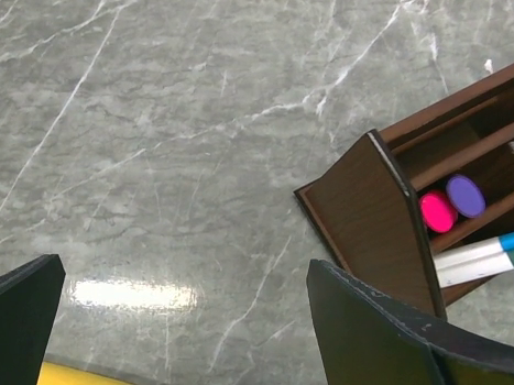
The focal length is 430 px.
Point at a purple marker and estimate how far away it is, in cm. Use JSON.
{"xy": [465, 196], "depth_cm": 24.9}
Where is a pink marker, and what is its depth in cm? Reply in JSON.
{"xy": [438, 212], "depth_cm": 26.9}
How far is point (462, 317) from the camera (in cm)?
37.0
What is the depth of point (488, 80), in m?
0.28
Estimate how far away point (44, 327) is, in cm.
13.4
